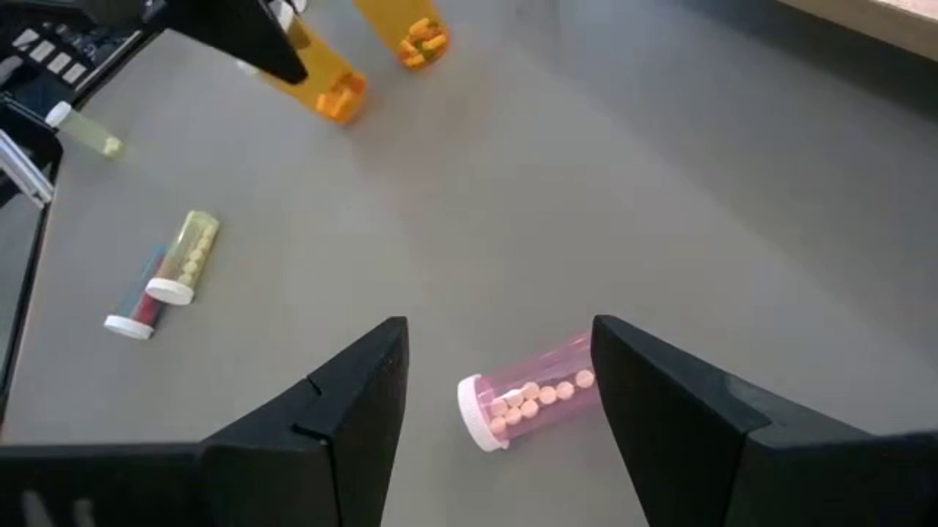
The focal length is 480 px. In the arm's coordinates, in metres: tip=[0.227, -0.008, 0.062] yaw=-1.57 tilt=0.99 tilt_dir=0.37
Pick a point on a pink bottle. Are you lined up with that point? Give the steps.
Pink bottle: at (523, 391)
Where the gripper would land if lowered vertically: (607, 415)
Error right in the picture ≈ -0.024 m
Error up in the picture ≈ 0.007 m
Picture right, in the arm's axes = (cos(yaw), sin(yaw)) = (cos(-1.57), sin(-1.57)) = (0.001, -1.000)
Picture up, in the arm's axes = (-sin(yaw), cos(yaw)) = (1.000, 0.001)
Move = error right × picture right + error up × picture up = -0.024 × (0.001, -1.000) + 0.007 × (1.000, 0.001) = (0.007, 0.024) m
New position = tip + move = (0.227, -0.008) + (0.007, 0.024) = (0.234, 0.016) m
Distance to move = √(0.007² + 0.024²) = 0.025 m
Lined up (within 0.02 m)? 0.025 ≥ 0.02, so no
